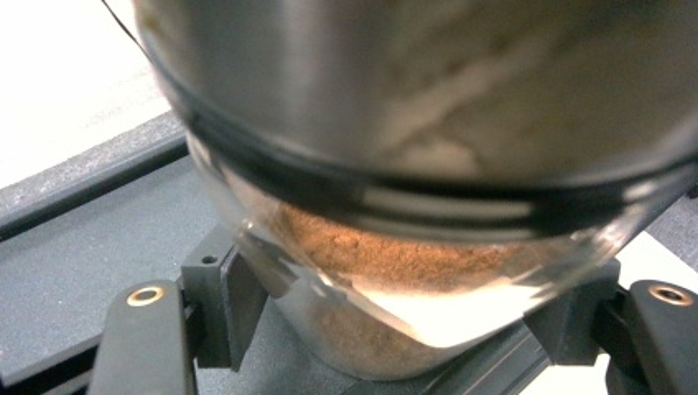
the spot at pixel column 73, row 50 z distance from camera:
134 centimetres
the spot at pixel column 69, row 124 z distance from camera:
140 centimetres
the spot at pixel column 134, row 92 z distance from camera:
152 centimetres
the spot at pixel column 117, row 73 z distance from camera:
151 centimetres
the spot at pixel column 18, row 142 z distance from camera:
129 centimetres
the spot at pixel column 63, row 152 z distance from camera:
136 centimetres
